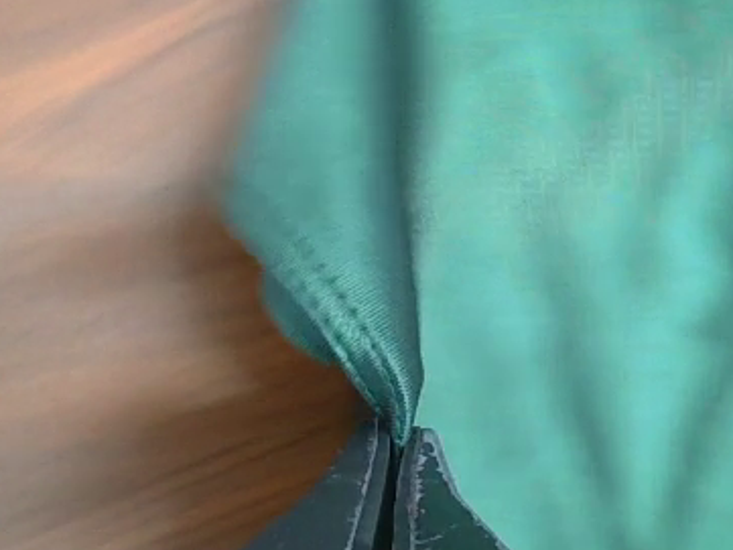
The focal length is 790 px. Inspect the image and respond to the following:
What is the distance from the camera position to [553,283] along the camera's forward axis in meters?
0.226

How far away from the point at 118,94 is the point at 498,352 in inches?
4.69

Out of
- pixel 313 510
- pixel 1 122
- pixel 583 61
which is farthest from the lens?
pixel 583 61

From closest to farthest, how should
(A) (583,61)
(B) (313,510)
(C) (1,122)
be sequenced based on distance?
(B) (313,510) < (C) (1,122) < (A) (583,61)

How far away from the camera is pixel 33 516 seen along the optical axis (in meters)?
0.195

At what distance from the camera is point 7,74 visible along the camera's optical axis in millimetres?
193

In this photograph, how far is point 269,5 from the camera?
0.681ft

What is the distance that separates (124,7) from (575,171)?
127 millimetres

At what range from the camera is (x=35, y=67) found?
0.195m

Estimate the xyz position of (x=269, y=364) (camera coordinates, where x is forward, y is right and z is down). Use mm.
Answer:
(208, -25, 23)

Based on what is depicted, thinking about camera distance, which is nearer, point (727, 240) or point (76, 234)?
point (76, 234)

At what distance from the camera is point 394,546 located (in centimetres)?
8.8

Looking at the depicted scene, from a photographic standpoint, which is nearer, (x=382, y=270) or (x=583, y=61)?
(x=382, y=270)

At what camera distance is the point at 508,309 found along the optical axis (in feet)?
0.730

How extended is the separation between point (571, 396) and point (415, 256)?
0.207 feet

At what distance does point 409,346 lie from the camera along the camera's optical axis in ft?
0.665

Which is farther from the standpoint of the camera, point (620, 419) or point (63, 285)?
point (620, 419)

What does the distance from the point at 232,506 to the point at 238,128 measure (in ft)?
0.318

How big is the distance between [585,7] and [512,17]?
0.024 meters

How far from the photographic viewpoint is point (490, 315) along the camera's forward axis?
0.221 m

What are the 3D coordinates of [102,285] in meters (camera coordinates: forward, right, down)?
(0.199, -0.064, 0.003)

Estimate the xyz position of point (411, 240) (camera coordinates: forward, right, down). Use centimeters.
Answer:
(21.6, 1.3, -0.9)
